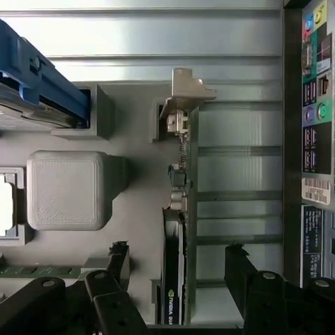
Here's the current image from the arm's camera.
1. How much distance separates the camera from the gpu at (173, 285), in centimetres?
16 centimetres
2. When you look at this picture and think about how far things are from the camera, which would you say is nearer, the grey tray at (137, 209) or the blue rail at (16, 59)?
the blue rail
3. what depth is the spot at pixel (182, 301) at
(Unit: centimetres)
16 centimetres
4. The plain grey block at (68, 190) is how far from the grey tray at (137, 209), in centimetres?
15 centimetres
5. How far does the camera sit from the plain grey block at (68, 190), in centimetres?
10 centimetres
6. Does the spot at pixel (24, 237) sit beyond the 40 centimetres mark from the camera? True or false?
false
